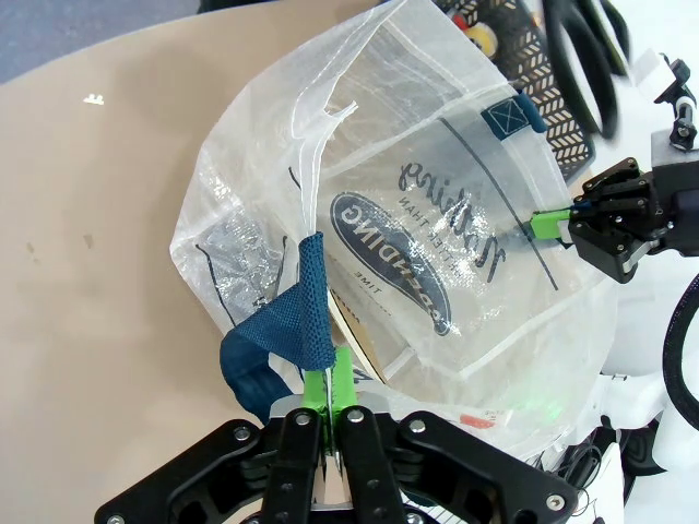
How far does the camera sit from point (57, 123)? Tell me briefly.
29.0 cm from the camera.
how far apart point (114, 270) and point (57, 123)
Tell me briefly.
I get 16.7 cm.
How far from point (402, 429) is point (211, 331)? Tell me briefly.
It's about 29.6 cm.
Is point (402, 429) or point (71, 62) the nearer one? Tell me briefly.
point (402, 429)
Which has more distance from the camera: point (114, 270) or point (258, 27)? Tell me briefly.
Point (258, 27) is the farther one.
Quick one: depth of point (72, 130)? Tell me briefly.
Around 29.9 cm.
